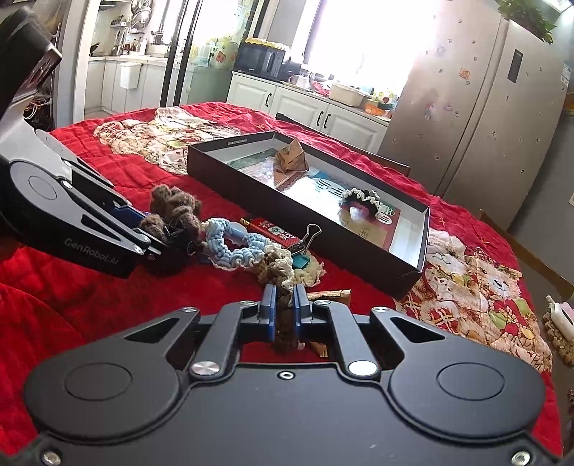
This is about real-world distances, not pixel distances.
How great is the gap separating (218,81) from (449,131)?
1915 millimetres

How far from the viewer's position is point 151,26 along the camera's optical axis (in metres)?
2.654

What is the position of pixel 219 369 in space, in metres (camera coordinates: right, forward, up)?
(-0.015, 0.054, -0.034)

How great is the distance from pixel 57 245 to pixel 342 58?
247.0 centimetres

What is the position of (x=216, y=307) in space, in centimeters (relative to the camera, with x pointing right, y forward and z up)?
(-5.2, 19.3, -6.2)

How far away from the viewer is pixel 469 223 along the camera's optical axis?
526 millimetres

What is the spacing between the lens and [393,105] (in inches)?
66.97

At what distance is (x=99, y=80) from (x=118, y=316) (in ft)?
12.985

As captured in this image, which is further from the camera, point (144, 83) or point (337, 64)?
point (144, 83)

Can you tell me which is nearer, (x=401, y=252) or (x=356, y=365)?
(x=356, y=365)

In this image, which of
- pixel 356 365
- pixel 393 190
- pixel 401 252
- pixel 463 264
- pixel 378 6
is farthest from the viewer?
pixel 378 6

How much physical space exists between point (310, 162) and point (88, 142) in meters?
0.410

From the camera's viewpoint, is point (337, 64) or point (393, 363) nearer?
point (393, 363)

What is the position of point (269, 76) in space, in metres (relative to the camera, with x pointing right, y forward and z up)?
(-0.125, 1.883, 1.183)

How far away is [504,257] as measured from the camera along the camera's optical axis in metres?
0.416

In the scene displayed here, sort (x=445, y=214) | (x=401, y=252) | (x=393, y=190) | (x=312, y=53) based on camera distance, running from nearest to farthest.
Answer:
(x=401, y=252) < (x=393, y=190) < (x=445, y=214) < (x=312, y=53)

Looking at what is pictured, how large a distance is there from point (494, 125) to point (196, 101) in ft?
7.337

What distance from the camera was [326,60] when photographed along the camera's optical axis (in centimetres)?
204.9

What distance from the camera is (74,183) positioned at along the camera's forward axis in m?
0.144

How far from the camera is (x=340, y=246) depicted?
0.268 m

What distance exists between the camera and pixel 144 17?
2.497 meters

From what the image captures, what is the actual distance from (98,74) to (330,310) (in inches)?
159.12

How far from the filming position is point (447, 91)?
107.7 centimetres
